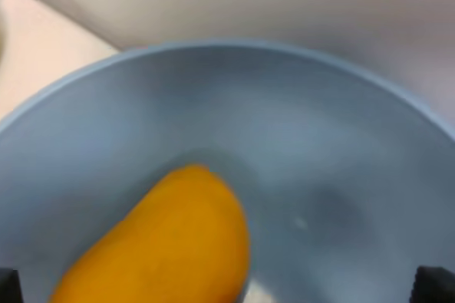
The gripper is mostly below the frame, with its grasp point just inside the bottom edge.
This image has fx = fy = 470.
Seen from the wrist camera, the mango near (153, 283) is offset from the fingertips by 2.2 centimetres left.
The forward distance from the fingertips along the gripper's pointing direction to the mango near (153, 283) is 4.2 centimetres.
